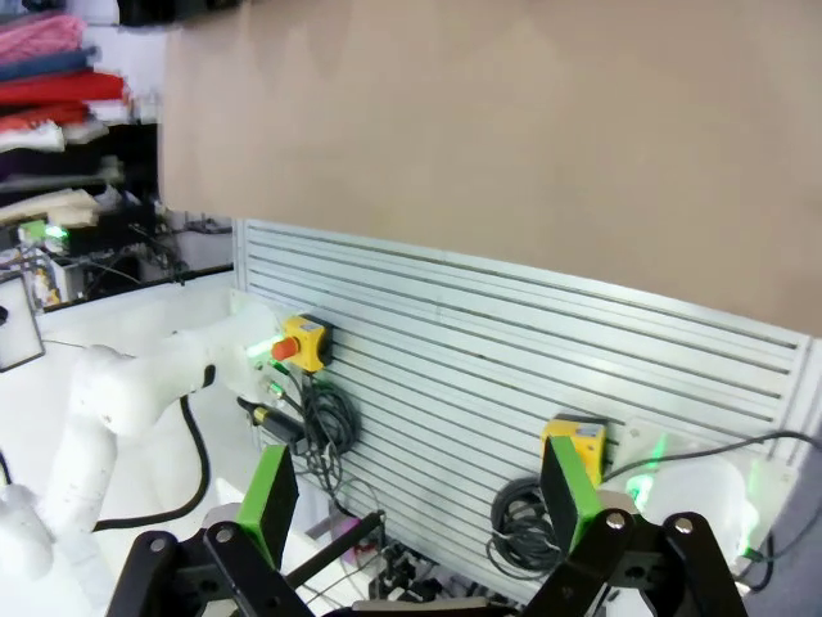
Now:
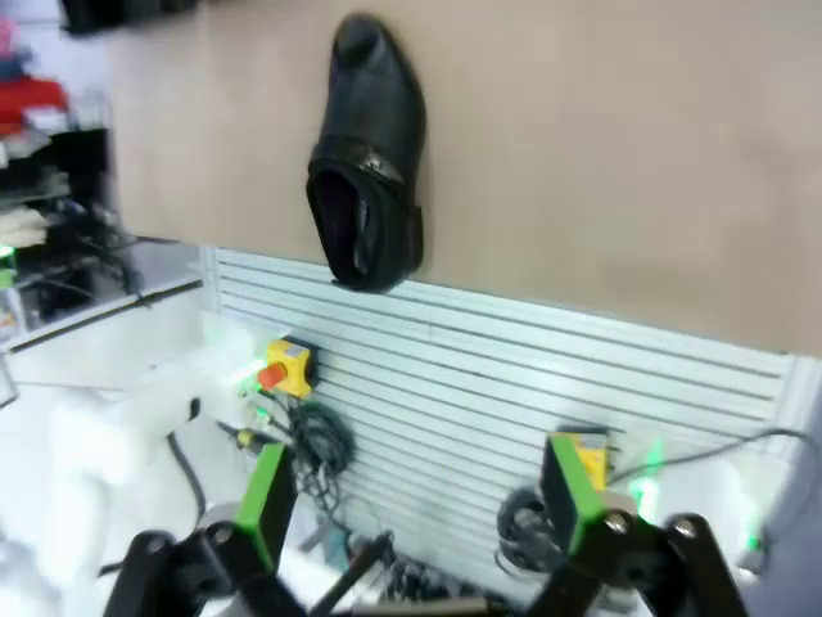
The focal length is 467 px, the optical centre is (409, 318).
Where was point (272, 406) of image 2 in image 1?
[287, 383]
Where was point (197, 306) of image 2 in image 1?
[228, 287]
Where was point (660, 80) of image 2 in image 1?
[643, 47]
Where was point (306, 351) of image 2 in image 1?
[321, 328]
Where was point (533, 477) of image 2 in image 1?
[529, 468]
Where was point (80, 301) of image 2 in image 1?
[123, 284]
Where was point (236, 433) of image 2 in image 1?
[253, 410]
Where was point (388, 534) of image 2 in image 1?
[380, 513]
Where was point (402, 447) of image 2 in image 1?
[407, 431]
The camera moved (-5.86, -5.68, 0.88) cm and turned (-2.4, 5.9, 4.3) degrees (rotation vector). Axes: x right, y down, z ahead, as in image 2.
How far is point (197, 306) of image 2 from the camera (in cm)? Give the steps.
Same point in image 1: (228, 287)
Lens distortion: too large to triangulate
Depth by eye ≈ 112.4 cm
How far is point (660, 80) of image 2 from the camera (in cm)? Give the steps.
Same point in image 1: (643, 47)
Lens distortion: too large to triangulate
Depth by eye ≈ 30.4 cm
